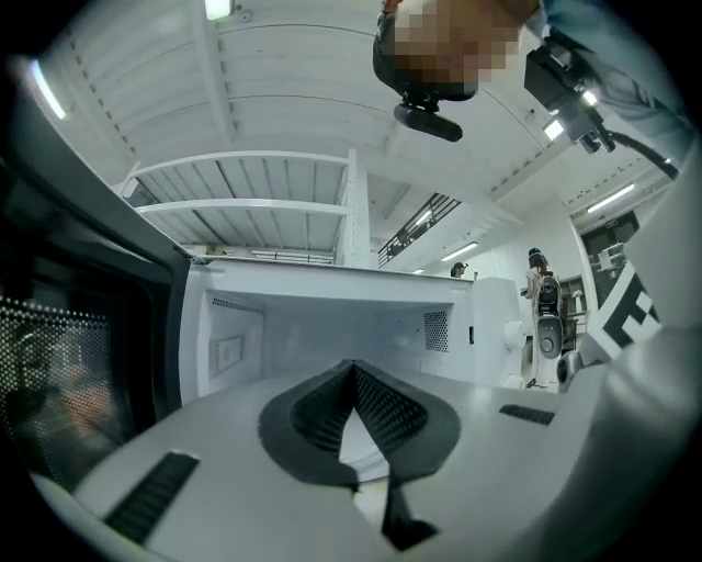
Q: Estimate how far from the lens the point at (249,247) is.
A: Estimated at 125.8 cm.
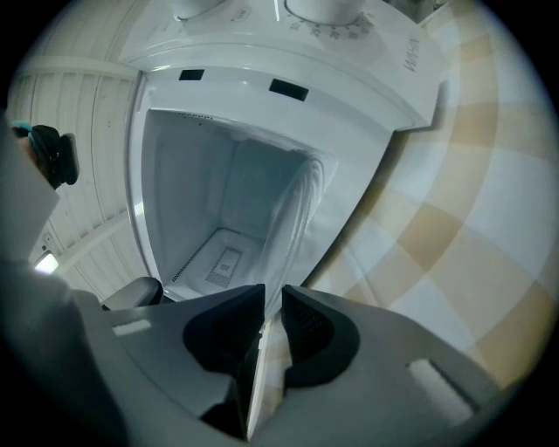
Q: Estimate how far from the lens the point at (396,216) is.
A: Estimated at 7.6 cm.
